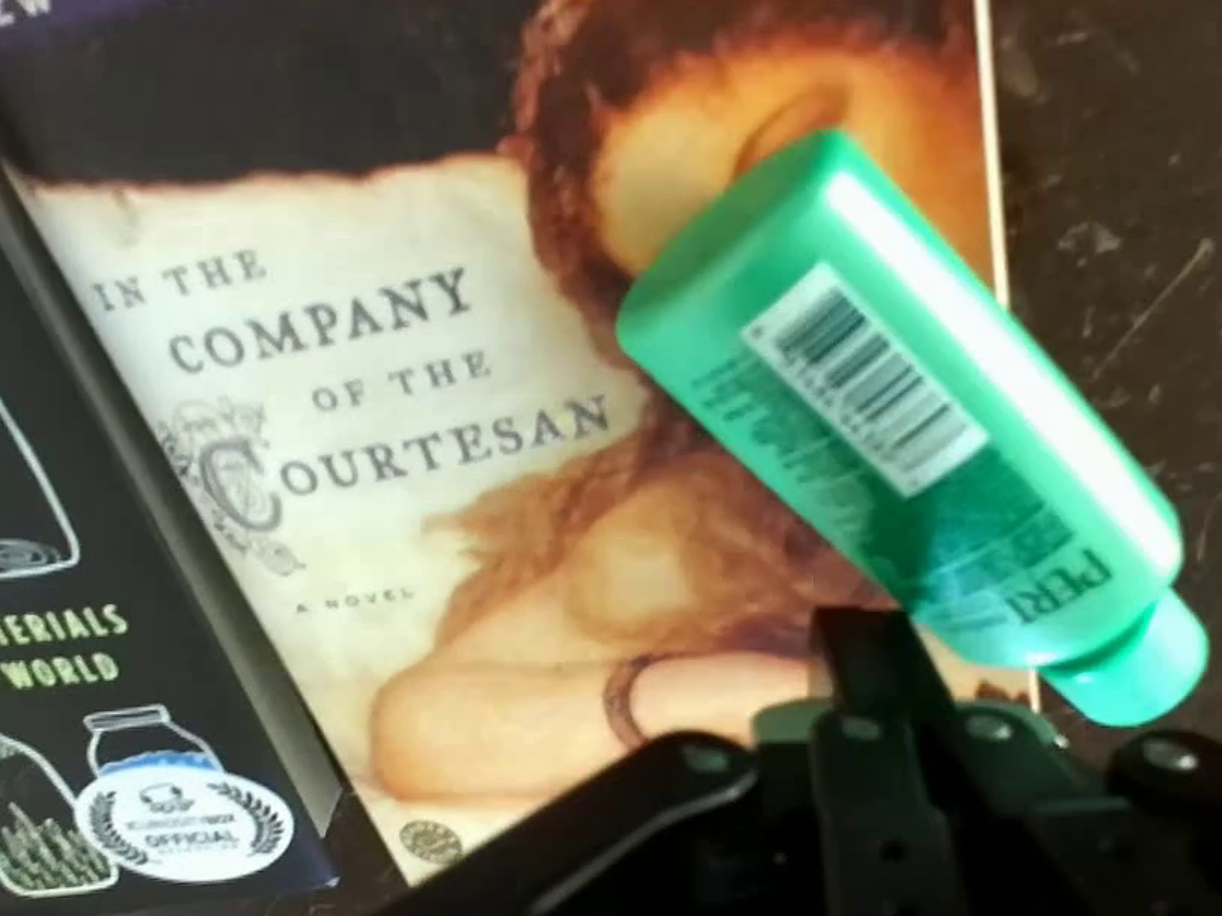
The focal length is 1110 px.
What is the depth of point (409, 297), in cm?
16.0
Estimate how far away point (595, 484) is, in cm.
17.7
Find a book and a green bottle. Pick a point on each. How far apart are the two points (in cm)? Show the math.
Book: pixel (356, 190), depth ≈ 15.1 cm
Green bottle: pixel (818, 330), depth ≈ 13.5 cm
Gap in the image plane ≈ 6.5 cm
Depth gap = 15.1 − 13.5 = 1.6 cm
Distance = √(gap in the image plane² + depth gap²) = √(6.5² + 1.6²) = 6.7 cm
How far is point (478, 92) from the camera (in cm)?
14.3
